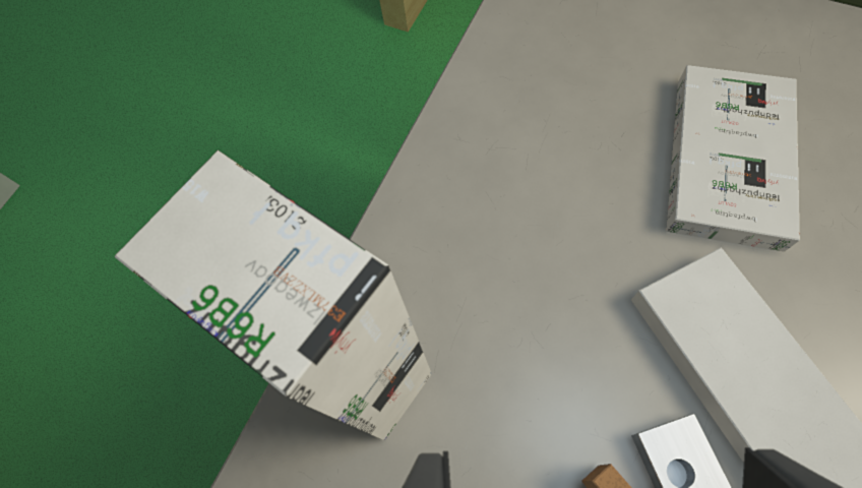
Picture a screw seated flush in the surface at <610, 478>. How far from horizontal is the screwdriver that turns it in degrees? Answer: 90
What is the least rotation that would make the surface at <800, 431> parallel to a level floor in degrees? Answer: 0
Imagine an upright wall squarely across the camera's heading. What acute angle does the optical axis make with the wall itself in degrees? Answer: 24
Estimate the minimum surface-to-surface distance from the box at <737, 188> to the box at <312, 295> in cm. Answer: 20.5
